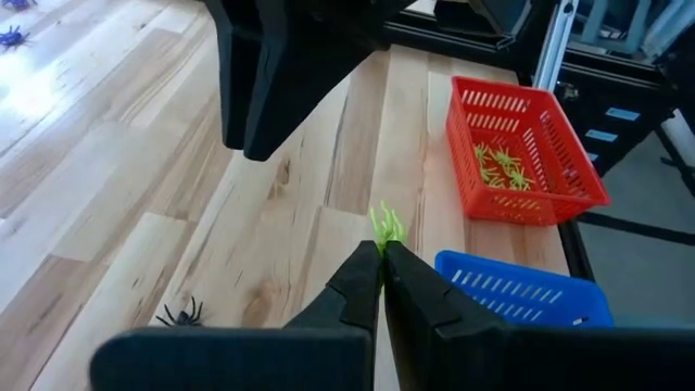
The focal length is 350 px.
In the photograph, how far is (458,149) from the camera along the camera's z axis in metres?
0.34

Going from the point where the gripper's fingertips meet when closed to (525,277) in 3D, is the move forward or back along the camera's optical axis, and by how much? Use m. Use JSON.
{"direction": "forward", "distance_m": 0.124}

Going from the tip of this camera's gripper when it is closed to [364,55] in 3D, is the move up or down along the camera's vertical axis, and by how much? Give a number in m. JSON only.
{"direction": "up", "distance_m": 0.084}

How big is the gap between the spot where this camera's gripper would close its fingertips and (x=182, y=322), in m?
0.18

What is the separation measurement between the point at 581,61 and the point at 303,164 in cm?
45.8

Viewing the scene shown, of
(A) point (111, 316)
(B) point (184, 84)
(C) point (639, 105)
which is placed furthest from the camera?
(C) point (639, 105)

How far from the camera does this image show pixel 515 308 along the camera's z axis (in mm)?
256

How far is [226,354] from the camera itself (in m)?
0.03

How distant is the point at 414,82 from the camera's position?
0.45 m

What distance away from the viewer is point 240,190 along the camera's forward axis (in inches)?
12.06

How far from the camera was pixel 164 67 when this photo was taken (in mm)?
392

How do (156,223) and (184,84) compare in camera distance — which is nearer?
(156,223)

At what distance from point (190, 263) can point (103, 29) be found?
13.53 inches

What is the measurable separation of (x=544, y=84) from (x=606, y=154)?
0.772ft

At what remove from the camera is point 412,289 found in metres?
0.07

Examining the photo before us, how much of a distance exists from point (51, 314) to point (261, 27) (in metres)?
0.23

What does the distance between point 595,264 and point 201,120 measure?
157.3 centimetres

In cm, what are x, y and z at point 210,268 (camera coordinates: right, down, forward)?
(-10.3, 5.2, 25.9)

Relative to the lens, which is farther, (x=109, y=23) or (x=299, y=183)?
(x=109, y=23)

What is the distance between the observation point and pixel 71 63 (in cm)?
37.2

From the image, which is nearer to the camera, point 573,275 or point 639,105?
point 573,275

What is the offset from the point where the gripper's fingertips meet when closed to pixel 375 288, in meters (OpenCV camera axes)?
(-0.005, 0.000, -0.036)

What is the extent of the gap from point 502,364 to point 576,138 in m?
0.36

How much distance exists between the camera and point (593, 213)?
1.56 metres

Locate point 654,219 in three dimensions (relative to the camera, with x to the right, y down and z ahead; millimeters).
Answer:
(1398, 99, 1596)

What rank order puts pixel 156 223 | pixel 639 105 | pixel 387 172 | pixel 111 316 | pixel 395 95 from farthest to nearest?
pixel 639 105
pixel 395 95
pixel 387 172
pixel 156 223
pixel 111 316

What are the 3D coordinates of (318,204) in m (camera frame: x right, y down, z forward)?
(-0.027, 0.006, 0.309)
